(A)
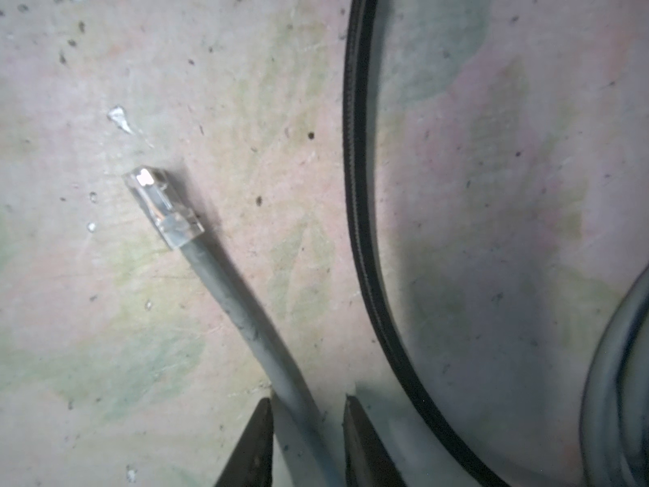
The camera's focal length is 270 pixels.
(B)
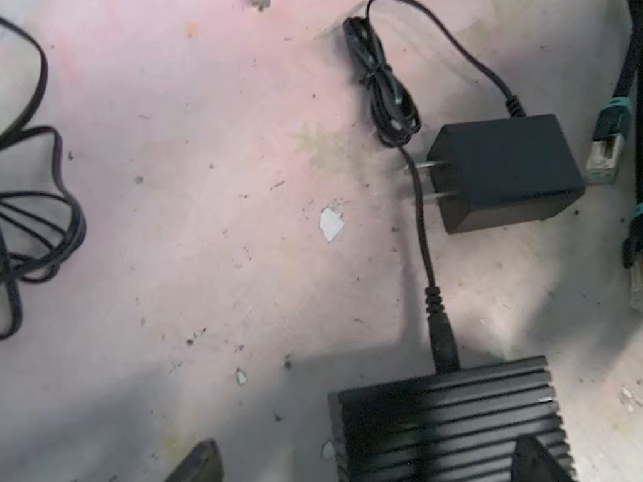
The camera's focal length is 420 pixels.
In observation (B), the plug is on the right.
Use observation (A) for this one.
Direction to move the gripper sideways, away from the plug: right.
